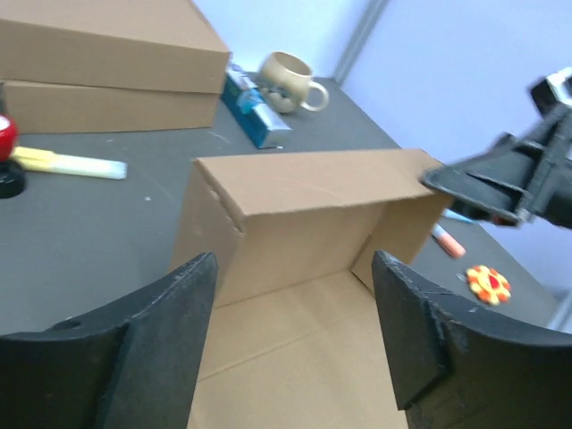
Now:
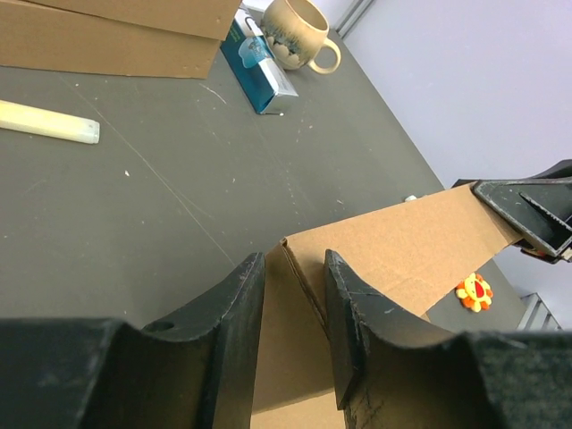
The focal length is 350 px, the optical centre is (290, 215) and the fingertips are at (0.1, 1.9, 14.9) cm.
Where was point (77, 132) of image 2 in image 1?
[109, 171]
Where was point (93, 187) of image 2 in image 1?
[122, 209]
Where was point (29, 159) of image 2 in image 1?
[75, 192]
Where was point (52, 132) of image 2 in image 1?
[90, 172]
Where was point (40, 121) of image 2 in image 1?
[81, 165]
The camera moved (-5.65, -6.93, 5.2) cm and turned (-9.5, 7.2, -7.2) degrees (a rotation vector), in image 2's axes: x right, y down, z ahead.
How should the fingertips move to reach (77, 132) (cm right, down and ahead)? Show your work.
In image 1: (109, 171)
Lens distortion: small
Without the rotation = (109, 171) rotated by (9.5, -7.2, 7.2) degrees = (51, 76)
Disparity in y = 76 - 132 = -56 px
Pixels from centre = 76 - 215 = -139 px
Depth = (focal length * move down - pixels from centre * move ahead) / disparity = (350 * (-6.93) - (-139) * 5.2) / (-56) = (-2425.5 - (-722.8)) / (-56) = -1702.7 / (-56) = 30.4 cm
Right of the camera ≈ -18.7 cm
Down from the camera ≈ -7.3 cm
Offset = (right, down, depth) - fingertips = (-18.7, -7.3, 30.4) - (0.1, 1.9, 14.9) = (-18.8, -9.2, 15.5) cm
Would closing now pinch that exact spot? no
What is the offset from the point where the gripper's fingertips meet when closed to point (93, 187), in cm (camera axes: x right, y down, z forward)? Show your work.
In image 1: (122, 209)
Lens distortion: small
Without the rotation = (122, 209) rotated by (9.5, -7.2, 7.2) degrees = (66, 121)
Disparity in y = 121 - 187 = -66 px
Pixels from centre = 121 - 215 = -94 px
Depth = (focal length * move down - pixels from centre * move ahead) / disparity = (350 * (-6.93) - (-94) * 5.2) / (-66) = (-2425.5 - (-488.8)) / (-66) = -1936.7 / (-66) = 29.3 cm
Right of the camera ≈ -16.6 cm
Down from the camera ≈ -2.4 cm
Offset = (right, down, depth) - fingertips = (-16.6, -2.4, 29.3) - (0.1, 1.9, 14.9) = (-16.7, -4.3, 14.4) cm
Would closing now pinch that exact spot? no
